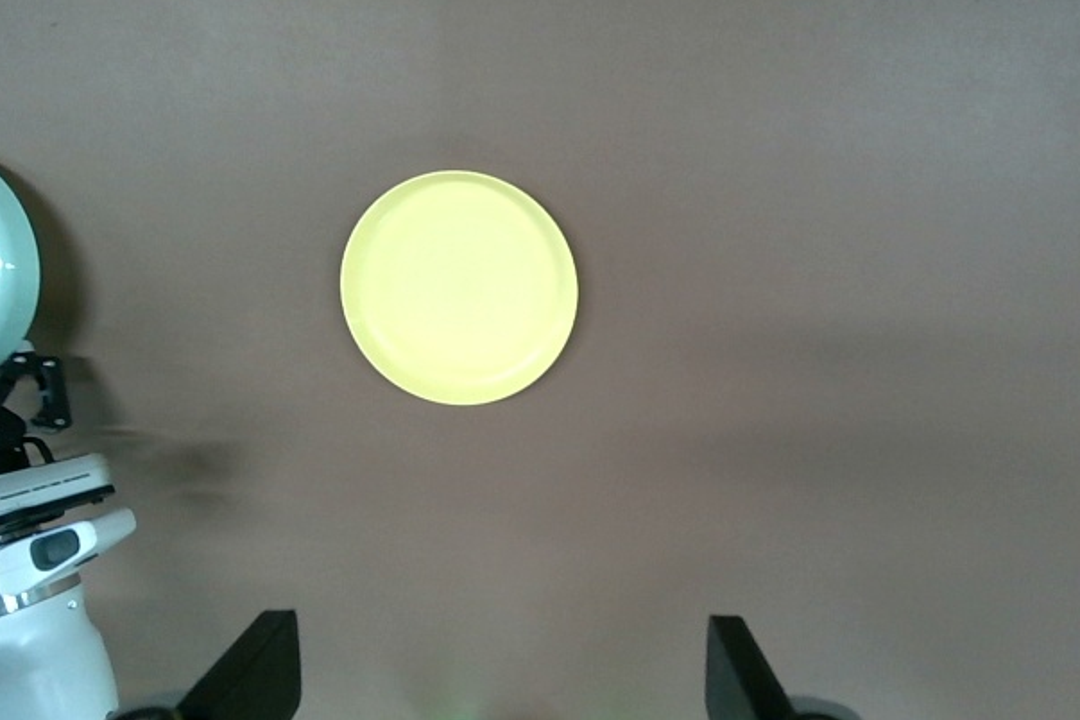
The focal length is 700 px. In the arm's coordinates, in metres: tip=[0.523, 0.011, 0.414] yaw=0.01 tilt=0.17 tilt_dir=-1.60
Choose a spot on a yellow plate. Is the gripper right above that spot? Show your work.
Yellow plate: at (457, 269)
Spot straight below the gripper: (540, 313)
Gap right in the image: about -0.065 m
Gap up in the image: about 0.035 m
Image right, in the arm's axes = (cos(yaw), sin(yaw)) = (cos(0.01), sin(0.01)) = (1.000, 0.010)
Image up, in the arm's axes = (-sin(yaw), cos(yaw)) = (-0.010, 1.000)
Move = gap right * image right + gap up * image up = -0.065 * (1.000, 0.010) + 0.035 * (-0.010, 1.000) = (-0.065, 0.034) m
Goal = tip + move = (0.523, 0.011) + (-0.065, 0.034) = (0.458, 0.045) m
Length of the move = sqrt((-0.065)^2 + 0.034^2) = 0.073 m
Lined up (within 0.02 m)? 0.073 >= 0.02, so no
